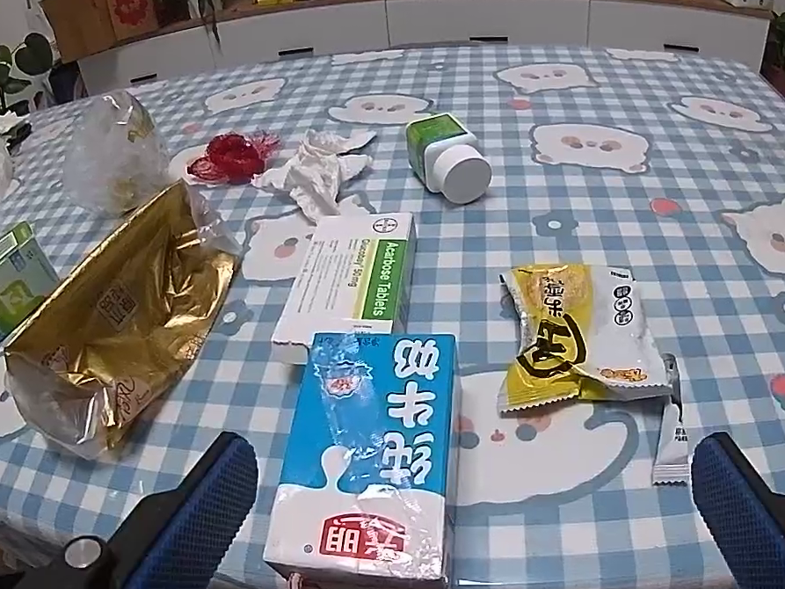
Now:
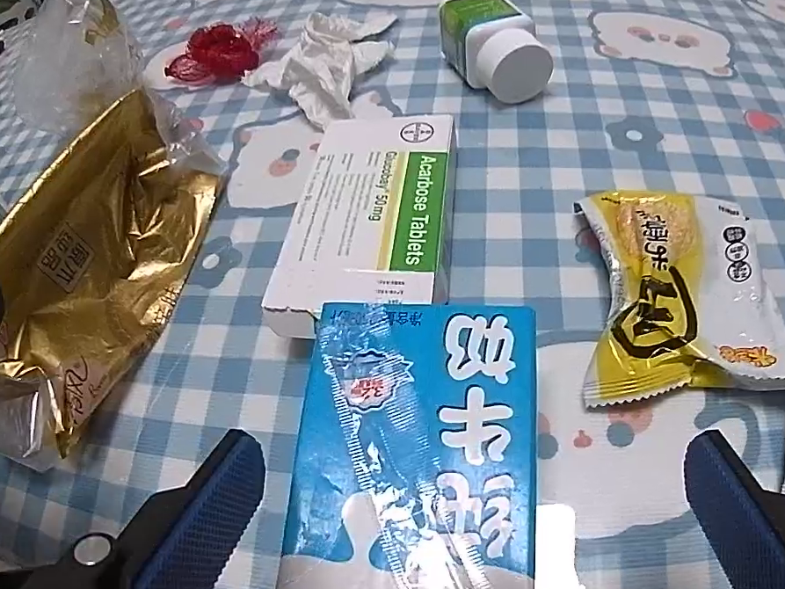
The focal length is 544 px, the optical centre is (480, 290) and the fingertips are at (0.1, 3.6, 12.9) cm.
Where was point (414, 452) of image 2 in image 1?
[370, 420]
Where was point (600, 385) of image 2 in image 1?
[509, 396]
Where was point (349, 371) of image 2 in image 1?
[330, 373]
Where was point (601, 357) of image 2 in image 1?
[510, 377]
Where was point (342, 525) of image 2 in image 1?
[320, 465]
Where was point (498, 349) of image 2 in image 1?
[428, 359]
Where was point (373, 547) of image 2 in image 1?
[340, 478]
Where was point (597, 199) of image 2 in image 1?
[515, 271]
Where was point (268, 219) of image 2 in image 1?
[274, 288]
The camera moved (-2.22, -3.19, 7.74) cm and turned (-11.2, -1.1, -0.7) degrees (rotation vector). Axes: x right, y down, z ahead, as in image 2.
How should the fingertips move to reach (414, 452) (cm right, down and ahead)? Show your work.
Same point in image 1: (370, 420)
Lens distortion: small
Corrected for the turn = (370, 420) rotated by (11.2, 1.1, 0.7) degrees = (383, 310)
Disparity in y = 310 - 452 = -142 px
Pixels from centre = 310 - 290 = 20 px
Depth = (focal length * move down - pixels from centre * move ahead) / disparity = (544 * (-3.19) - 20 * 7.74) / (-142) = (-1735.36 - 154.8) / (-142) = -1890.16 / (-142) = 13.3 cm
Right of the camera = (x - centre x) * depth / focal length = (414 - 480) * 13.3 / 544 = -1.6 cm
Down from the camera = (y - centre y) * depth / focal length = (452 - 290) * 13.3 / 544 = 4.0 cm
From the fingertips = (right, down, depth) - fingertips = (-1.6, 4.0, 13.3) - (0.1, 3.6, 12.9) = (-1.7, 0.4, 0.4) cm
Between the fingers? yes
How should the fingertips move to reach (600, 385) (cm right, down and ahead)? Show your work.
Same point in image 1: (509, 396)
Lens distortion: small
Corrected for the turn = (509, 396) rotated by (11.2, 1.1, 0.7) degrees = (518, 289)
Disparity in y = 289 - 385 = -96 px
Pixels from centre = 289 - 290 = -1 px
Depth = (focal length * move down - pixels from centre * move ahead) / disparity = (544 * (-3.19) - (-1) * 7.74) / (-96) = (-1735.36 - (-7.74)) / (-96) = -1727.62 / (-96) = 18.0 cm
Right of the camera = (x - centre x) * depth / focal length = (600 - 480) * 18.0 / 544 = 4.0 cm
Down from the camera = (y - centre y) * depth / focal length = (385 - 290) * 18.0 / 544 = 3.1 cm
From the fingertips = (right, down, depth) - fingertips = (4.0, 3.1, 18.0) - (0.1, 3.6, 12.9) = (3.9, -0.5, 5.1) cm
Between the fingers? no
